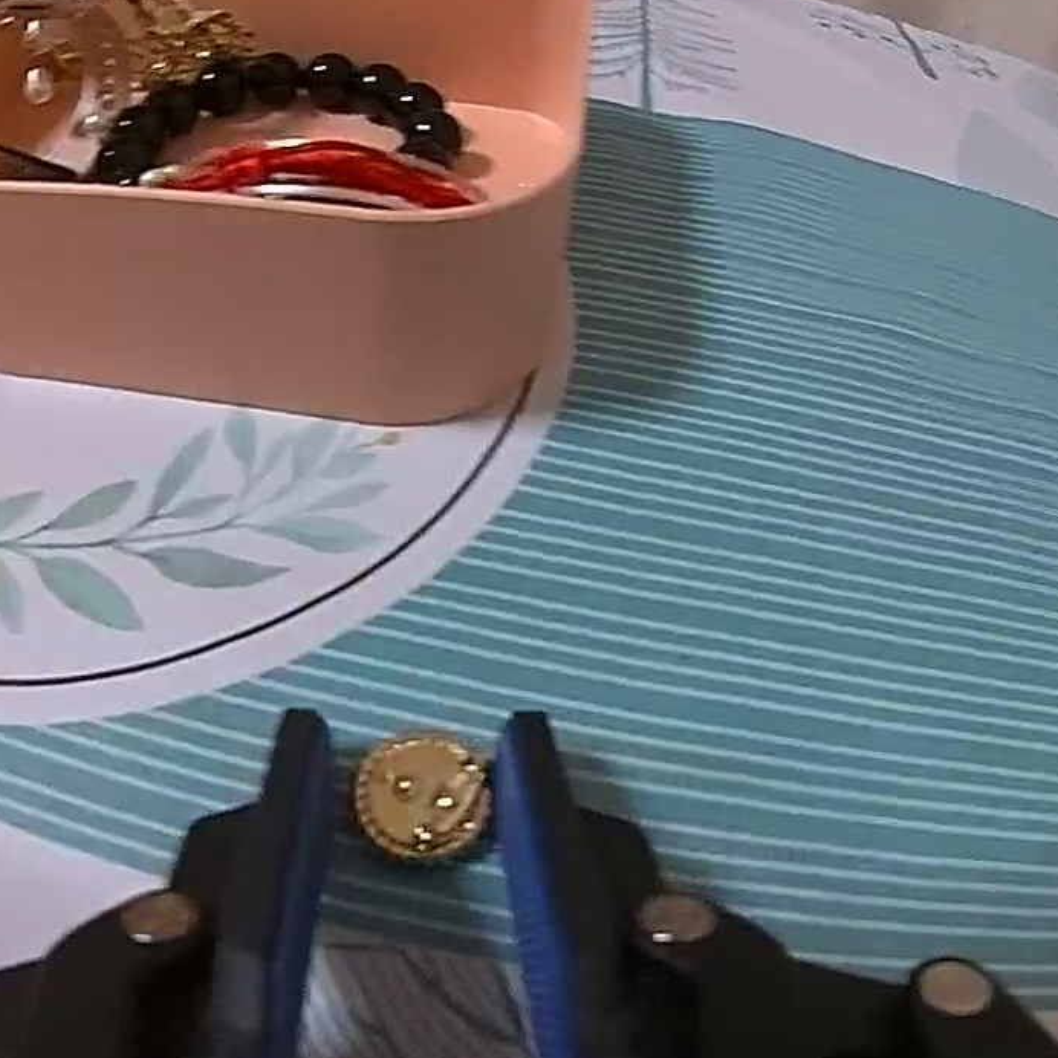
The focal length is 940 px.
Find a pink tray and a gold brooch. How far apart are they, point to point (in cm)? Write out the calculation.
Pink tray: at (352, 315), depth ≈ 15.2 cm
Gold brooch: at (421, 791), depth ≈ 12.0 cm
Difference in the image plane ≈ 7.0 cm
Depth difference = 15.2 - 12.0 = 3.2 cm
Distance = sqrt(difference in the image plane^2 + depth difference^2) = sqrt(7.0^2 + 3.2^2) = 7.7 cm
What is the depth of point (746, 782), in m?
0.13
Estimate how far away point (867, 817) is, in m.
0.12
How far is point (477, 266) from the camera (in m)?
0.15
